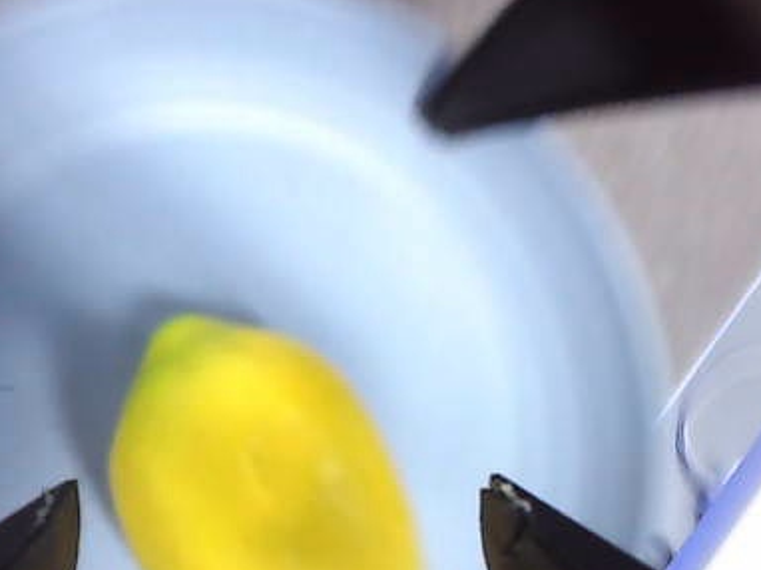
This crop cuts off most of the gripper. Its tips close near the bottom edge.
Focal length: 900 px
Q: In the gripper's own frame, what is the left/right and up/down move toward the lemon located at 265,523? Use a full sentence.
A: To center the lemon located at 265,523 on the tool axis, the gripper moves 0.5 cm left and 4.4 cm down.
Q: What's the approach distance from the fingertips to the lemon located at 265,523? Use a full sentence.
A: Measured along the approach axis, the fingertips are short of the lemon located at 265,523 by 7.4 cm.
